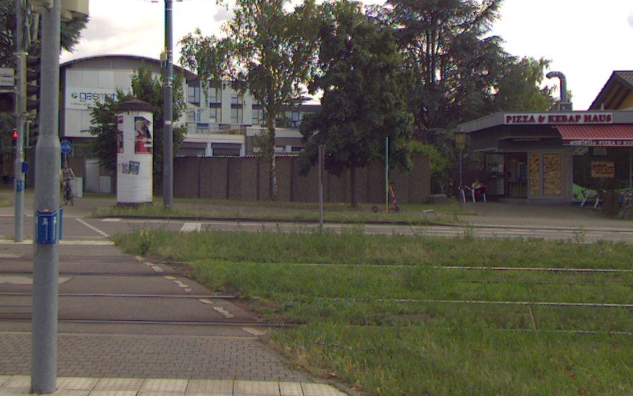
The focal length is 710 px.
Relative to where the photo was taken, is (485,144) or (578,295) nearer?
(578,295)

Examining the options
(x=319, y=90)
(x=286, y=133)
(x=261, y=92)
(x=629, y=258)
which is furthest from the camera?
(x=286, y=133)

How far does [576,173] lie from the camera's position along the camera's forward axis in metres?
37.0

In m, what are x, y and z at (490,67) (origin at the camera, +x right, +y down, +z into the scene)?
(13.28, -9.85, 56.88)

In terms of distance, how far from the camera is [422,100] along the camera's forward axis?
2452 inches

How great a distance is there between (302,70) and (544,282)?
78.8ft

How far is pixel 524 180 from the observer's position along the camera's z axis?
3444 centimetres

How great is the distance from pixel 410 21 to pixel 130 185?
3730cm

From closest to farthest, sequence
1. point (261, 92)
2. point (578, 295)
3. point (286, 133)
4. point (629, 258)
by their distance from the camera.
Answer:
point (578, 295) → point (629, 258) → point (261, 92) → point (286, 133)

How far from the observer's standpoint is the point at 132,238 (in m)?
12.7

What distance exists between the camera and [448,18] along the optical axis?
5952 cm

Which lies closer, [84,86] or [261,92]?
[261,92]

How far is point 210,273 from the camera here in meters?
9.43

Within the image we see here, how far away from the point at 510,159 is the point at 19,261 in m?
29.7

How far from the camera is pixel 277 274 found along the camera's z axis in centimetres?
887

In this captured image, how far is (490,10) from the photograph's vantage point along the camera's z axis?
201 feet

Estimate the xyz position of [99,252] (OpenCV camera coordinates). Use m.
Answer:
(-3.63, 0.88, 11.49)

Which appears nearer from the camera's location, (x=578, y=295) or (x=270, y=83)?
(x=578, y=295)

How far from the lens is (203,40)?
107 feet

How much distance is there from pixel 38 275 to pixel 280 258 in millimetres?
3620

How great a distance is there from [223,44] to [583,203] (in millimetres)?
17700

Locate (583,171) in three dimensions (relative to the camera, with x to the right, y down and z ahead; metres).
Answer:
(13.35, -1.35, 38.12)

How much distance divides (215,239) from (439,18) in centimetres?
4988
